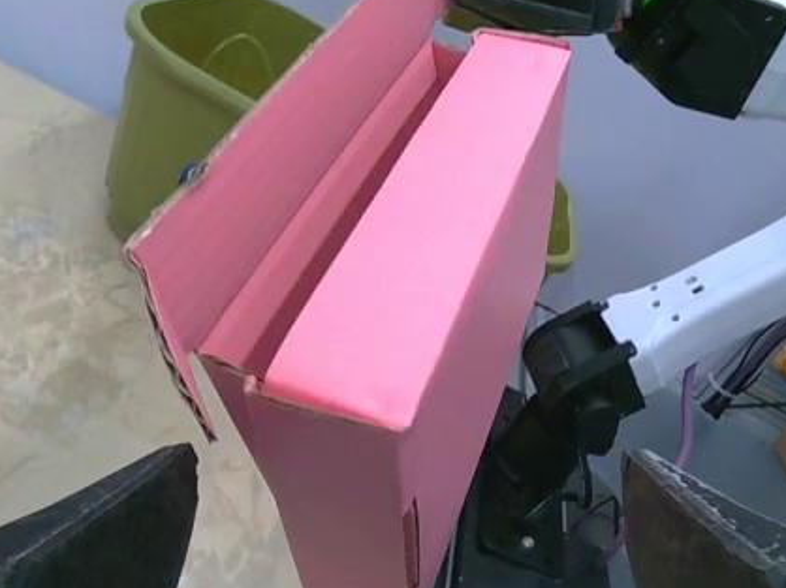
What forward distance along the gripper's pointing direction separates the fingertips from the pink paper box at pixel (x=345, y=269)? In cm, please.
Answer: 1.2 centimetres.
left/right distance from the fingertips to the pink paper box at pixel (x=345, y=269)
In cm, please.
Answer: 0.9 centimetres to the left.
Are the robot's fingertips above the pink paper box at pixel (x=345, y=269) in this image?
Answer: No.
